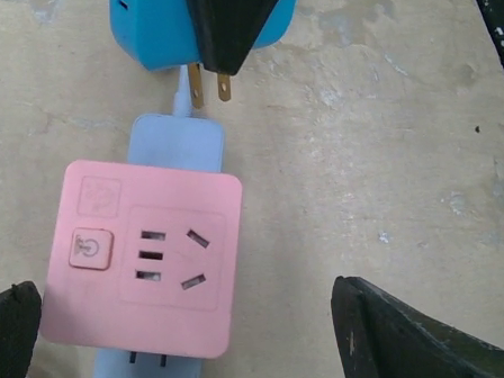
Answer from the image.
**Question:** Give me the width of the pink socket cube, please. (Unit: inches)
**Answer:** 2.3in

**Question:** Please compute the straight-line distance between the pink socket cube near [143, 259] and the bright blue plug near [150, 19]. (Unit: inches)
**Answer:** 2.8in

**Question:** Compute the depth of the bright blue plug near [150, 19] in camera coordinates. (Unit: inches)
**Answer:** 5.5in

